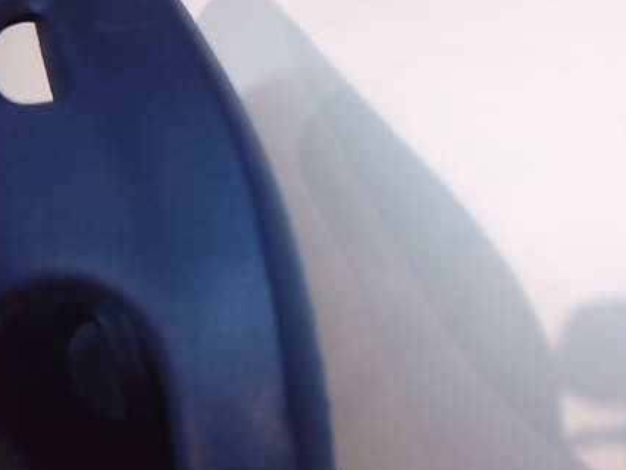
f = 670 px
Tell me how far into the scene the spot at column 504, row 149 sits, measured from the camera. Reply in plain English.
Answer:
Close to 22.1 centimeters.
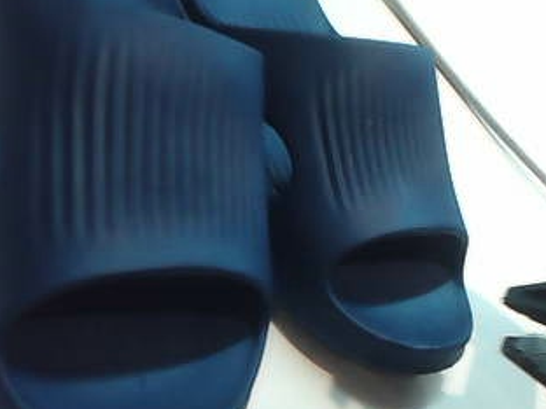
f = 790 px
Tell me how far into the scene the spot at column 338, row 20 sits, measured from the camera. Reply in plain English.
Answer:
Close to 50.3 centimeters.
